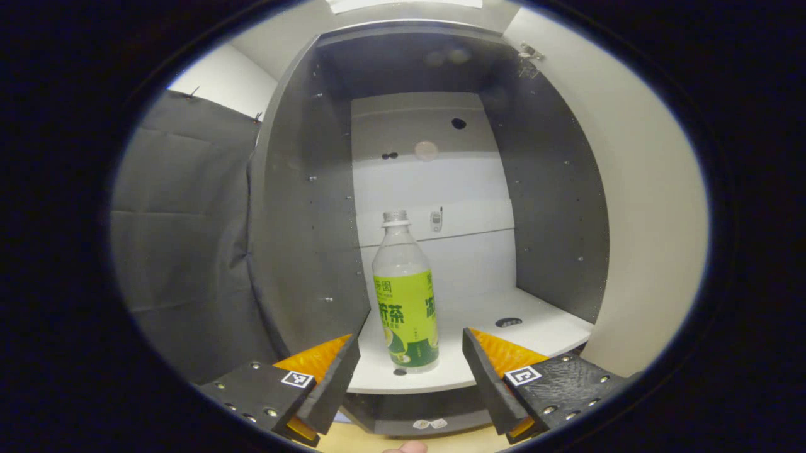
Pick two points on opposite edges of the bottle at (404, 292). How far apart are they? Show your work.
True size ≈ 5.9 cm
Opposite edges: (377, 296), (433, 288)
Size in pixels = √((433 − 377)² + (296 − 288)²) = 57 px
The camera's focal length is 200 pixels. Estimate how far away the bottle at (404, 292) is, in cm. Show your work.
Depth = focal length × true size ÷ size in pixels = 200 × 5.9 ÷ 57 = 20.7 cm
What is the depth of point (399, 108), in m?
0.46
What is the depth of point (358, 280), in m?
0.40
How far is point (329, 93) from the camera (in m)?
0.29
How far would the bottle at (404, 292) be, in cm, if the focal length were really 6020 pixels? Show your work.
Depth = focal length × true size ÷ size in pixels = 6020 × 5.9 ÷ 57 = 623.1 cm
